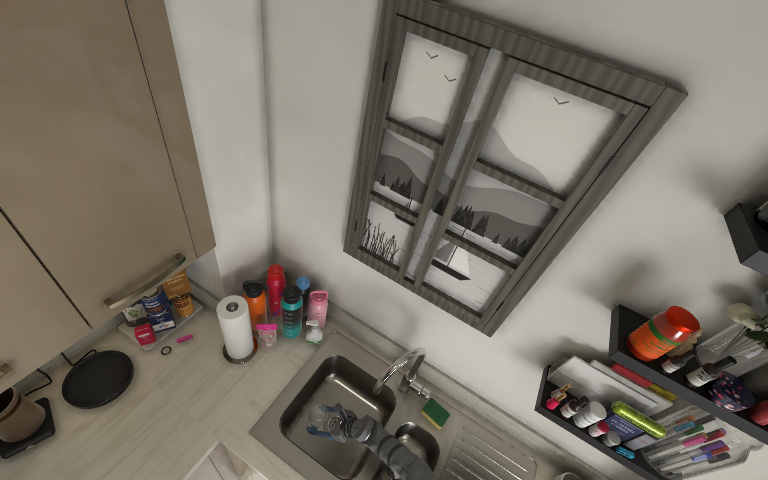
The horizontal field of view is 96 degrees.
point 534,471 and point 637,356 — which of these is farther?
point 534,471

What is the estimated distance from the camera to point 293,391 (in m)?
1.314

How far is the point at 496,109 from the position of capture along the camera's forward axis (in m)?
0.704

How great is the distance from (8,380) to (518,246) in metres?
1.209

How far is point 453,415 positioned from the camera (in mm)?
1367

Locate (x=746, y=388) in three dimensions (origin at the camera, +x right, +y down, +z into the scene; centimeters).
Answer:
(72.6, 29.7, 69.4)

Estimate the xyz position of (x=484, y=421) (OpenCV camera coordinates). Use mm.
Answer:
(399, 720, 1376)

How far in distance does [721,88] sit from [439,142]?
0.484 metres

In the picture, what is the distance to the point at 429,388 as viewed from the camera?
142.7 cm

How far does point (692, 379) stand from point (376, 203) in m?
0.830

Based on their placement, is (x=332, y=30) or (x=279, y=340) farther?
(x=279, y=340)

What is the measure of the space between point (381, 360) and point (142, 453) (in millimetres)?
856

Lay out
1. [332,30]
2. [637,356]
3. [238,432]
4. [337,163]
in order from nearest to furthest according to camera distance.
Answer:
[637,356] < [332,30] < [337,163] < [238,432]

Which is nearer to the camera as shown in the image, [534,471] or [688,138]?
[688,138]

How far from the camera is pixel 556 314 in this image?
0.953m

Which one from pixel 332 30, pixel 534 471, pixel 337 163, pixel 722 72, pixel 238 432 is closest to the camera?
pixel 722 72

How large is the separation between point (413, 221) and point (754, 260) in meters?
0.665

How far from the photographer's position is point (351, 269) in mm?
1312

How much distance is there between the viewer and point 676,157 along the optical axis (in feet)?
2.060

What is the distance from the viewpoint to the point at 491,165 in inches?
30.95

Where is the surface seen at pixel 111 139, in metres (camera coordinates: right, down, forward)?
(-0.555, -0.205, 0.706)

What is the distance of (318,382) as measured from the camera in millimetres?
1483

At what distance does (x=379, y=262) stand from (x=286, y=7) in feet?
2.451
